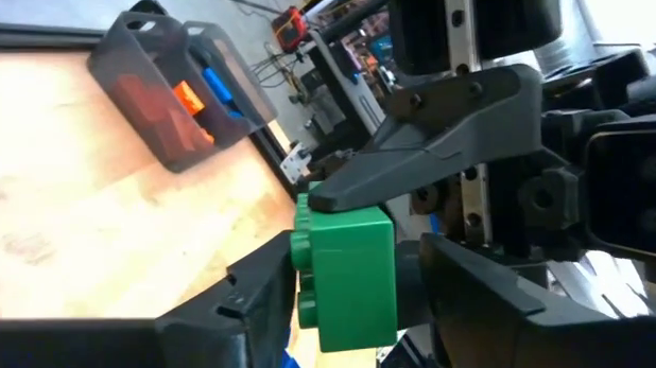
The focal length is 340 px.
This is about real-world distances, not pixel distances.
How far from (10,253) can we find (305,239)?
307 millimetres

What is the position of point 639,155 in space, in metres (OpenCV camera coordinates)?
(0.108, -0.010, 0.118)

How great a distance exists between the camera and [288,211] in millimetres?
714

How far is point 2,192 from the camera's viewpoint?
0.282 m

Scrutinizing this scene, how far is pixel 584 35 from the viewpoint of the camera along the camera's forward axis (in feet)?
13.468

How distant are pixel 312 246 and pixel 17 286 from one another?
303 millimetres

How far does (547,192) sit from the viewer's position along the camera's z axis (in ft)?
0.428

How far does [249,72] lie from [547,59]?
485.6 centimetres

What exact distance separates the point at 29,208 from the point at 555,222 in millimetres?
382

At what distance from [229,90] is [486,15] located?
1.911ft

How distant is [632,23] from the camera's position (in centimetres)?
356.2

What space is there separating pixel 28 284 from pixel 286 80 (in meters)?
3.789

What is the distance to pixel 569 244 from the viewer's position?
0.439 ft

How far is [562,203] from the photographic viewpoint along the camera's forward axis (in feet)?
0.412

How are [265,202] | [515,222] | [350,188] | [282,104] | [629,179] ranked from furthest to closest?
[282,104], [265,202], [515,222], [629,179], [350,188]

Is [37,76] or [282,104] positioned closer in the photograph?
[37,76]

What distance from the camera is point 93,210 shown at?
344mm

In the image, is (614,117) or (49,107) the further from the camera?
(49,107)

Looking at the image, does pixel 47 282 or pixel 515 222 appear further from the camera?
pixel 47 282

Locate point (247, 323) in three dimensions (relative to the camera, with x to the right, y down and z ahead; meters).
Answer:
(-0.015, 0.025, 0.062)

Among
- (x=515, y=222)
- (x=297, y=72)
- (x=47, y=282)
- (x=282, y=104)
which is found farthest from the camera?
(x=297, y=72)

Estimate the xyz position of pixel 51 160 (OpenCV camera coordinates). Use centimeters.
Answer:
(-26.8, -2.3, 33.0)

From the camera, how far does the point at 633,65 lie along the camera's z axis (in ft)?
0.593
